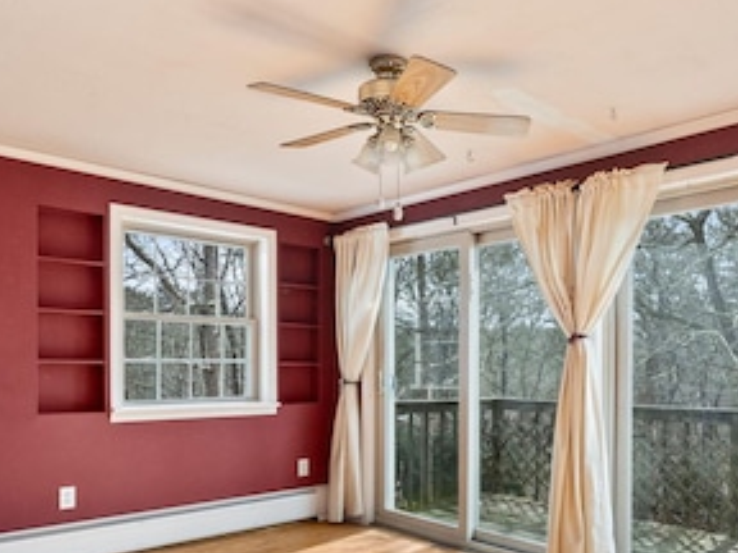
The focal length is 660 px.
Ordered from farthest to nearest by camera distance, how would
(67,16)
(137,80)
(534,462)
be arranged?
(534,462) → (137,80) → (67,16)

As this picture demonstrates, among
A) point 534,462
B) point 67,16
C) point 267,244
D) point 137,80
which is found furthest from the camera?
point 267,244

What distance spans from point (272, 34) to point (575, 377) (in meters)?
2.14

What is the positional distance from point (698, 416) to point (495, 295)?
1540 mm

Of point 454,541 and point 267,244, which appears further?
point 267,244

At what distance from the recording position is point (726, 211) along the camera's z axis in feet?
10.2

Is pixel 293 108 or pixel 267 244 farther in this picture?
pixel 267 244

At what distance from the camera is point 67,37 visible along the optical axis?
2.71 metres

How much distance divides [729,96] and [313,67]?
1.78m

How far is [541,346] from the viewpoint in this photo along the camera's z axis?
394cm

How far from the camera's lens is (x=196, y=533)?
4.45 metres

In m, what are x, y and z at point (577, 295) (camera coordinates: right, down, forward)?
(1.12, 0.12, 3.41)

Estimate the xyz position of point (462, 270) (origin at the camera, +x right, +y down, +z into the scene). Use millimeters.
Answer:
(646, -17, 4381)

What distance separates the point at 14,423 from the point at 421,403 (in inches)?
98.9

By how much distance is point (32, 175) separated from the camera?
13.8 ft

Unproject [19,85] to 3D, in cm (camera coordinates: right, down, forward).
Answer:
(-146, -77, 320)

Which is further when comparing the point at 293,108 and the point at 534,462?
the point at 534,462

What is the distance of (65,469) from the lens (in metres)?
4.12

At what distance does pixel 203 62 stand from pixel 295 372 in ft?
9.58

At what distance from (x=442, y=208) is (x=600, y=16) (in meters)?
2.29

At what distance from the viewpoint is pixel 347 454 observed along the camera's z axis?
488 centimetres

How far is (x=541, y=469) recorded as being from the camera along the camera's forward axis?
3924 millimetres

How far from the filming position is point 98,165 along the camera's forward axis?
4388mm
